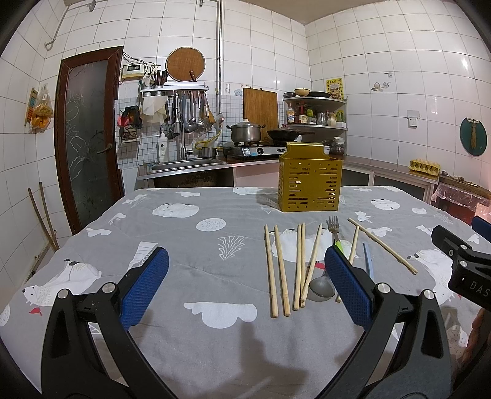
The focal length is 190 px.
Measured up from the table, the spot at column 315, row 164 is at 113 millimetres.
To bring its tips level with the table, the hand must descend 104 millimetres.
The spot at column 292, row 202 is 18 millimetres above the table.
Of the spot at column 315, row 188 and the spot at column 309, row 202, the spot at column 309, row 202 is lower.
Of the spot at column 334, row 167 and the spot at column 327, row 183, the spot at column 327, row 183 is lower.
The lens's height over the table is 178 millimetres.
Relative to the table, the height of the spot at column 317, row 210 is 0 millimetres.
